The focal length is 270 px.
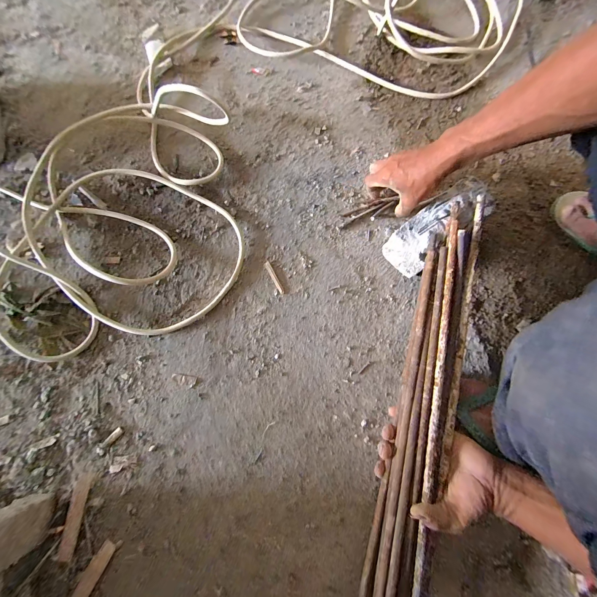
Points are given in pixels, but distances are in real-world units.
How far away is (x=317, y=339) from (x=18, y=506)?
0.43m

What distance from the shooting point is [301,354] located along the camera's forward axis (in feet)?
1.44

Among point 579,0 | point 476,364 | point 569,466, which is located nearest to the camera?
point 569,466

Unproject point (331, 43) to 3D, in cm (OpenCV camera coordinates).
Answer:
(7.3, -56.8, 60.4)

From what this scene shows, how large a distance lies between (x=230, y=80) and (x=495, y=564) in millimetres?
957

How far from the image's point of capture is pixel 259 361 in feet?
1.43

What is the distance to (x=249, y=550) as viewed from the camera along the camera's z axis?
0.38m

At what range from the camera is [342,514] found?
0.39 m

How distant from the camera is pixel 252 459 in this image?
0.39m

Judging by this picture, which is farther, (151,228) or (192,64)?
(192,64)

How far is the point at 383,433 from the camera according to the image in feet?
1.23

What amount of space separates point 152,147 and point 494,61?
745 mm

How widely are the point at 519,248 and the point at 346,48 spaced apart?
0.56 meters

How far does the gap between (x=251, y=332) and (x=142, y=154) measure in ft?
1.34

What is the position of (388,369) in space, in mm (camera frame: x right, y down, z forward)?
(144, 114, 435)

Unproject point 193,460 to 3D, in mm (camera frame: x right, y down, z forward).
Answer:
(-151, 233, 388)

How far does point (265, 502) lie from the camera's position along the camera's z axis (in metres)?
0.39

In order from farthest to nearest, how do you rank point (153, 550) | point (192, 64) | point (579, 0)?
point (579, 0) → point (192, 64) → point (153, 550)

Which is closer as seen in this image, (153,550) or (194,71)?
(153,550)

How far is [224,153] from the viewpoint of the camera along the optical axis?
1.731 ft

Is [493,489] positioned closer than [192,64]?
Yes

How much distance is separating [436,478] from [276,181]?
0.53 meters

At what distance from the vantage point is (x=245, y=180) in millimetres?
514
